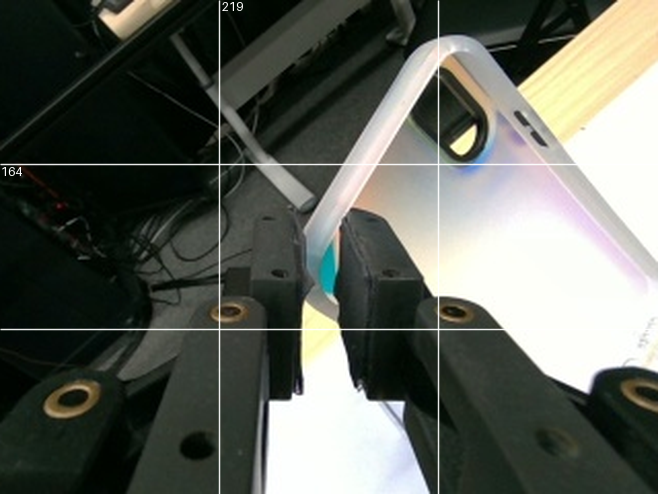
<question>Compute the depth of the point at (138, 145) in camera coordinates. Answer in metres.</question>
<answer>1.43 m.</answer>
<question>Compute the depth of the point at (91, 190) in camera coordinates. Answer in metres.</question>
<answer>1.59 m.</answer>
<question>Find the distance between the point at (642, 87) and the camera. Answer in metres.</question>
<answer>0.35 m.</answer>
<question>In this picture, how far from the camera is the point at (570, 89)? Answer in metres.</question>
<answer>0.41 m.</answer>
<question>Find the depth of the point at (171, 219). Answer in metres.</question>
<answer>1.71 m.</answer>
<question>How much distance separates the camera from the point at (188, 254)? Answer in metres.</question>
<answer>1.56 m.</answer>
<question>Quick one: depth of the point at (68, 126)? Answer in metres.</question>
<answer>1.37 m.</answer>
